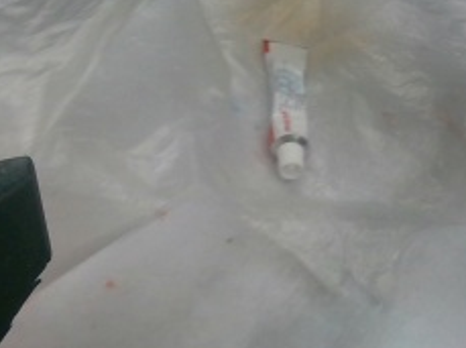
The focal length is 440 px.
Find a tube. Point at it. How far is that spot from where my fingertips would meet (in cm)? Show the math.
Where the fingertips would meet: pixel (264, 180), depth ~ 10.8 cm
Tube: pixel (285, 108), depth ~ 26.4 cm
Ahead = object depth - fingertip depth = 26.4 - 10.8 = 15.6 cm
Right of the fingertips ~ 2.0 cm
Down from the fingertips ~ -5.0 cm
Distance = sqrt(ahead**2 + right**2 + down**2) = sqrt(15.6**2 + 2.0**2 + (-5.0)**2) = 16.5 cm
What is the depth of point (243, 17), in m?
0.33
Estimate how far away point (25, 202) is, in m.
0.08
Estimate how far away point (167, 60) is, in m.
0.28
